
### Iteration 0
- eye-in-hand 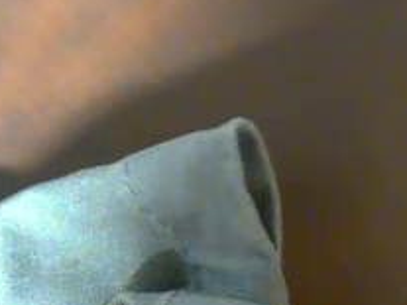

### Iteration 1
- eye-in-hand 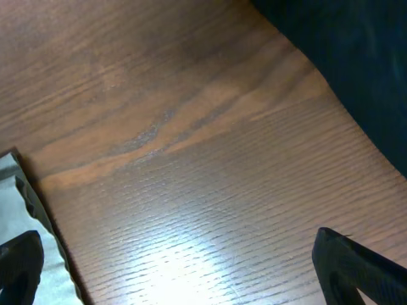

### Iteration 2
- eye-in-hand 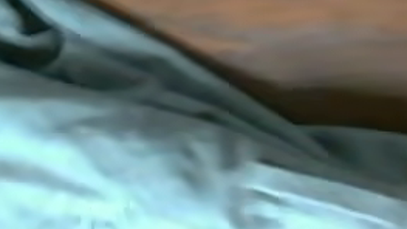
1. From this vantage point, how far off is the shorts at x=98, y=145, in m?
0.221 m.
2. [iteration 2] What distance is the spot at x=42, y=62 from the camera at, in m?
0.242 m.
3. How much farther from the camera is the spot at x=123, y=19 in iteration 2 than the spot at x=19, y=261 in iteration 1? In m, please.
0.158 m.
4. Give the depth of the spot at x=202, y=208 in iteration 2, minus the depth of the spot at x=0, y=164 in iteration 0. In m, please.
0.066 m.
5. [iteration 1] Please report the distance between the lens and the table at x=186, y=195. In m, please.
0.231 m.
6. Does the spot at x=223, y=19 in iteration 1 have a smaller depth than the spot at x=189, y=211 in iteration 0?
No.
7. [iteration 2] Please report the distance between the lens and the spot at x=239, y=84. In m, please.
0.222 m.
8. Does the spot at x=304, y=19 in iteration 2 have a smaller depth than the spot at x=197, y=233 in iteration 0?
No.
